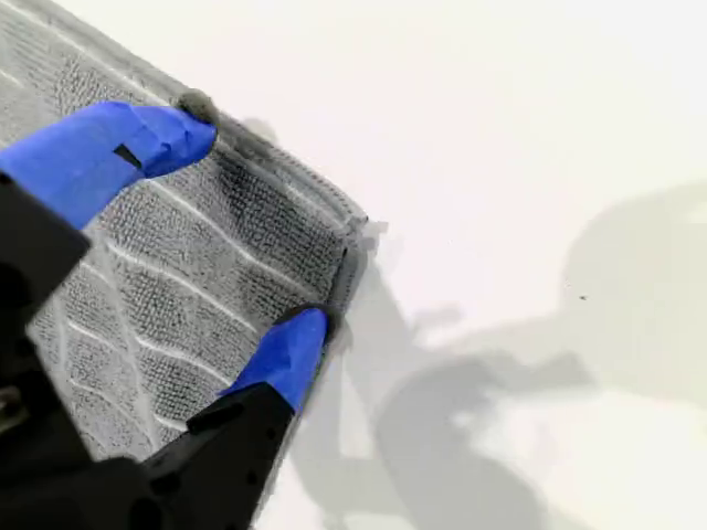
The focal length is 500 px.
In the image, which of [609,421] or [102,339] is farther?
[102,339]

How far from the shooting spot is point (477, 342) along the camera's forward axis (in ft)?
0.435

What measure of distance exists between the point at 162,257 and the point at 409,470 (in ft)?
0.330

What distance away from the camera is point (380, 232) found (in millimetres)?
136

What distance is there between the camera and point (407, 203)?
0.131 meters

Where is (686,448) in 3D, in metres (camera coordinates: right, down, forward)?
(0.079, 0.044, 0.119)

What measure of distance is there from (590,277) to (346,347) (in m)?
0.069

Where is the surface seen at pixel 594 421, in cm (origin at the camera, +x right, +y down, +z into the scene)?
(6.0, 3.9, 12.6)

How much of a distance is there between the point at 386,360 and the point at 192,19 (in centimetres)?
11.2

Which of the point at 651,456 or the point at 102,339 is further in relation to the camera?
the point at 102,339

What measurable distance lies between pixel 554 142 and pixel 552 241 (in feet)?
0.075

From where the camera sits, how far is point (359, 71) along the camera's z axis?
0.128m

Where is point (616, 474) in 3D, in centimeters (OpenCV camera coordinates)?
(6.6, 5.3, 12.7)

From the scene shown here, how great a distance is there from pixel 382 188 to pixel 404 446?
0.076 meters

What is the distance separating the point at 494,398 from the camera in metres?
0.135

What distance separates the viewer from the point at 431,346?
5.43 inches

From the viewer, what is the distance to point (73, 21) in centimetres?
15.7

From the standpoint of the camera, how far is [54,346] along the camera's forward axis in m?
0.187

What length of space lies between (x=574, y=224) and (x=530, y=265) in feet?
0.046

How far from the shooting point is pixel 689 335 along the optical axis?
0.370 feet
